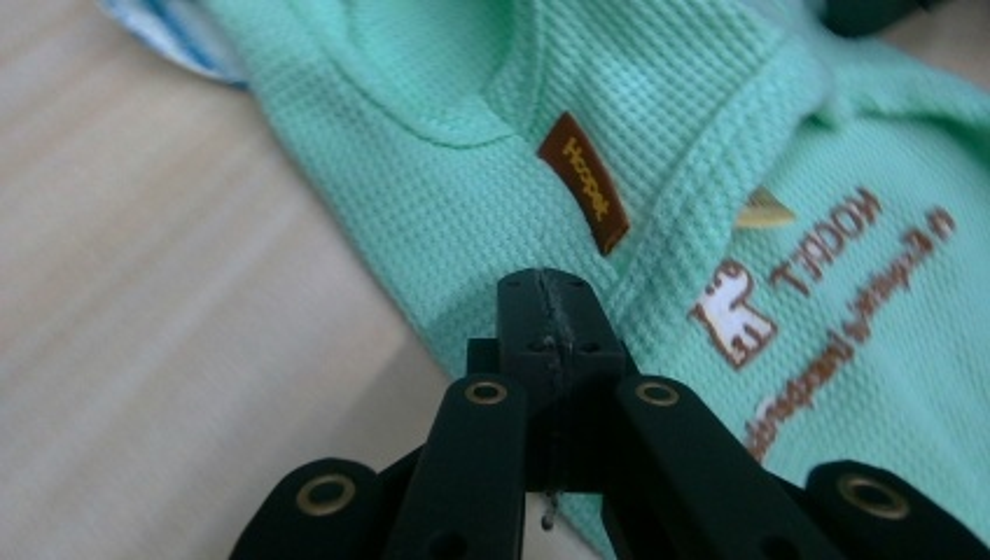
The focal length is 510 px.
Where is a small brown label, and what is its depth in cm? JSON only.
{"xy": [584, 183], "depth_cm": 12.1}
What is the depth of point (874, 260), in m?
0.131
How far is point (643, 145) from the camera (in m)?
0.119
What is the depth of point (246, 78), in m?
0.122
